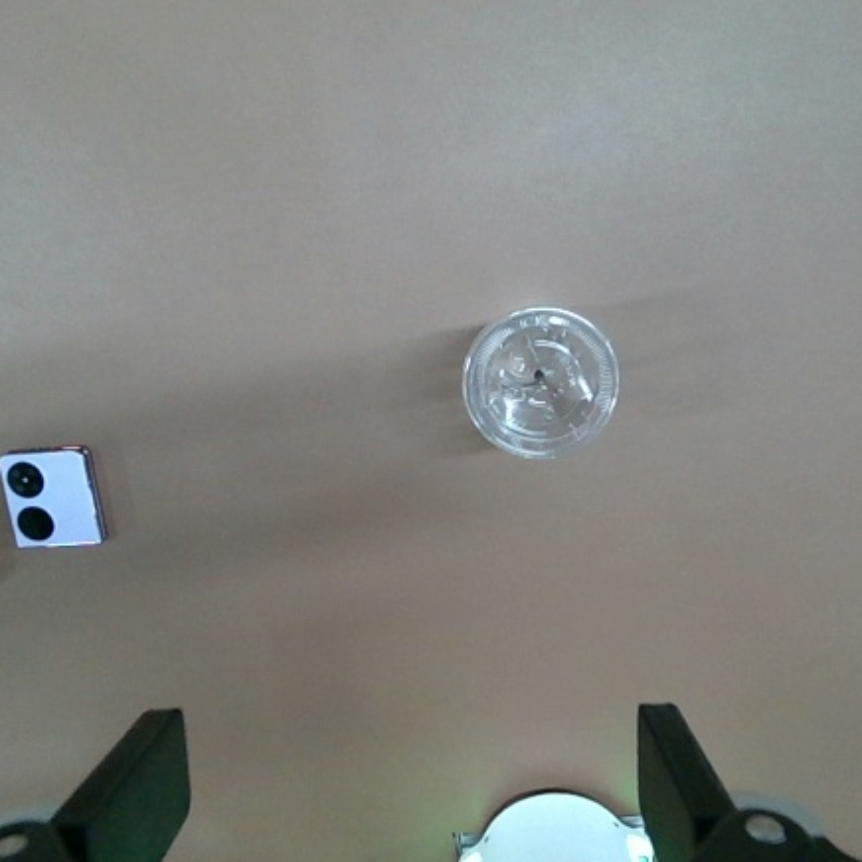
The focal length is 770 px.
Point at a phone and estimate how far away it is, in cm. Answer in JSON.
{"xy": [54, 497], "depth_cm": 64.1}
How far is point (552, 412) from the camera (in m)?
0.490
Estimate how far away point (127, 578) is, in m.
0.678
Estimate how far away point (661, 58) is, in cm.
55.8
